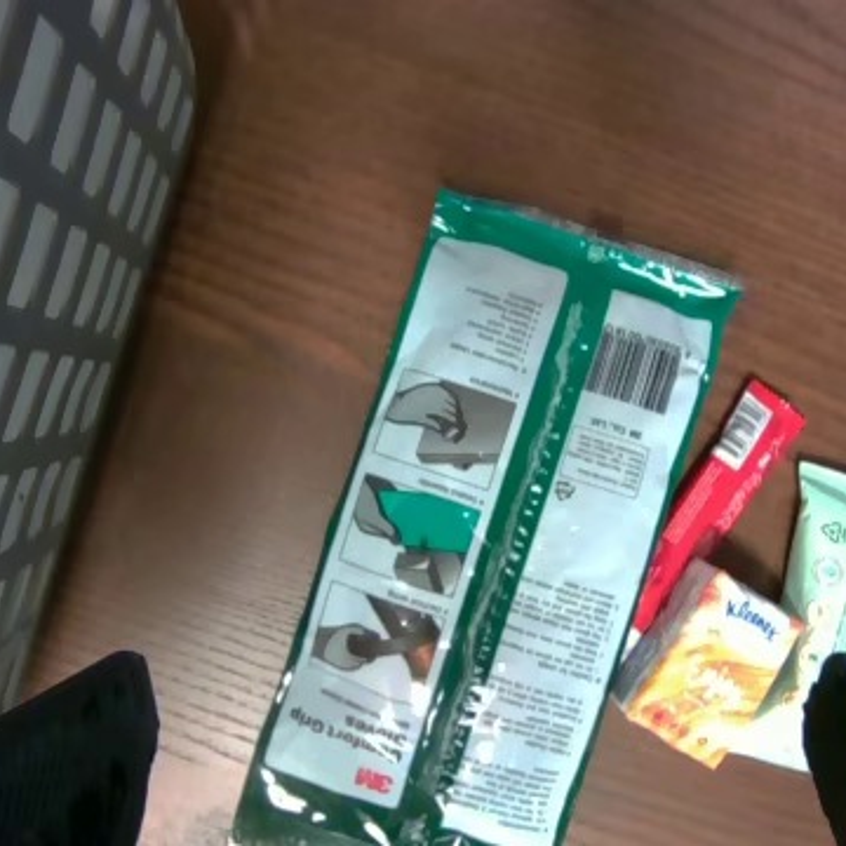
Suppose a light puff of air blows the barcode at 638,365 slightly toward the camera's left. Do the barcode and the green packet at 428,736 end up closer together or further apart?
Closer together

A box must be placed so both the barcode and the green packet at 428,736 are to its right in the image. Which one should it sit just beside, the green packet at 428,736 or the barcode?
The green packet

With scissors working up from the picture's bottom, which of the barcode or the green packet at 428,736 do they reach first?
The green packet

